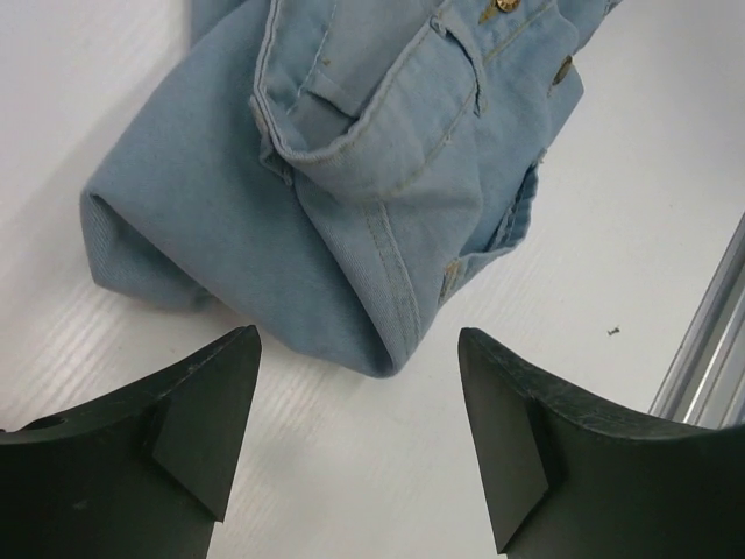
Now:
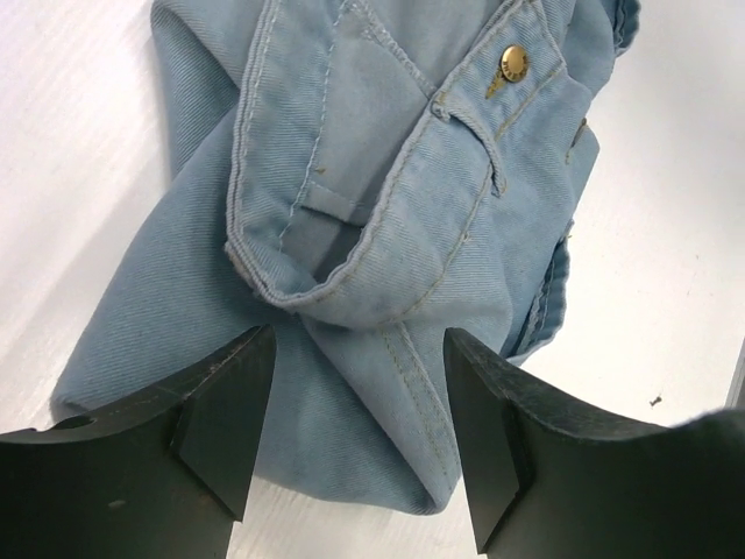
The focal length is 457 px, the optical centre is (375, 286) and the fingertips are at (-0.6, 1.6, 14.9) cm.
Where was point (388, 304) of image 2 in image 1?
[375, 182]
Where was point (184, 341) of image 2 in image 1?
[191, 173]
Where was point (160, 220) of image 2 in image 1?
[179, 74]
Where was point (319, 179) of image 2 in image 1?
[324, 70]
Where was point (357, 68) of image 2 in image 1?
out of view
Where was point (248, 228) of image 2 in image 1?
[269, 91]
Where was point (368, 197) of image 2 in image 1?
[364, 93]
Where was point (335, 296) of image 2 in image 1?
[334, 162]
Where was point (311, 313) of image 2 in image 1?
[309, 174]
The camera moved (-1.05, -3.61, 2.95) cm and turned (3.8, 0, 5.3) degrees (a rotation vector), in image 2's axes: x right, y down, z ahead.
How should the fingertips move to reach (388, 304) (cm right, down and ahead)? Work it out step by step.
Match in image 1: (375, 182)
Lens distortion: small
With the camera's turn undone = (375, 182) rotated by (-3.8, 0, -5.3) degrees = (367, 214)
Disparity in y = 214 − 304 = -90 px
Pixels from centre = 214 − 286 = -72 px
Depth = (focal length × move down − pixels from centre × move ahead) ÷ disparity = (457 × (-3.61) − (-72) × 2.95) ÷ (-90) = (-1649.77 − (-212.4)) ÷ (-90) = -1437.37 ÷ (-90) = 16.0 cm
Right of the camera = (x − centre x) × depth ÷ focal length = (388 − 375) × 16.0 ÷ 457 = 0.5 cm
Down from the camera = (y − centre y) × depth ÷ focal length = (304 − 286) × 16.0 ÷ 457 = 0.6 cm
From the fingertips = (right, down, depth) − fingertips = (0.5, 0.6, 16.0) − (-0.6, 1.6, 14.9) = (1.1, -1.0, 1.1) cm
Between the fingers? maybe
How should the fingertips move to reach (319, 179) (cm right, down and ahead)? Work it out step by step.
Match in image 1: (324, 70)
Lens distortion: small
With the camera's turn undone = (324, 70) rotated by (-3.8, 0, -5.3) degrees = (308, 111)
Disparity in y = 111 − 179 = -68 px
Pixels from centre = 111 − 286 = -175 px
Depth = (focal length × move down − pixels from centre × move ahead) ÷ disparity = (457 × (-3.61) − (-175) × 2.95) ÷ (-68) = (-1649.77 − (-516.25)) ÷ (-68) = -1133.52 ÷ (-68) = 16.7 cm
Right of the camera = (x − centre x) × depth ÷ focal length = (319 − 375) × 16.7 ÷ 457 = -2.0 cm
Down from the camera = (y − centre y) × depth ÷ focal length = (179 − 286) × 16.7 ÷ 457 = -3.9 cm
From the fingertips = (right, down, depth) − fingertips = (-2.0, -3.9, 16.7) − (-0.6, 1.6, 14.9) = (-1.4, -5.5, 1.8) cm
Between the fingers? no
